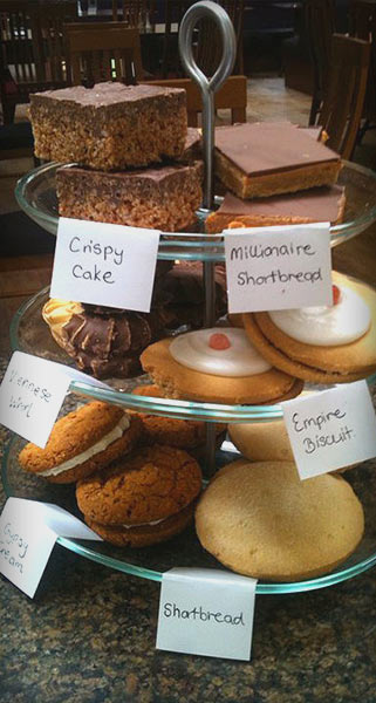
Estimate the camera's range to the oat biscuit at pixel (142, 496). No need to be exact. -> 57 centimeters.
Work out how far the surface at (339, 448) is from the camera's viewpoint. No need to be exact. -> 51 centimeters.
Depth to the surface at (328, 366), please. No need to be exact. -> 51 centimeters.
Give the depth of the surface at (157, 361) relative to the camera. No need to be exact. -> 53 centimeters.
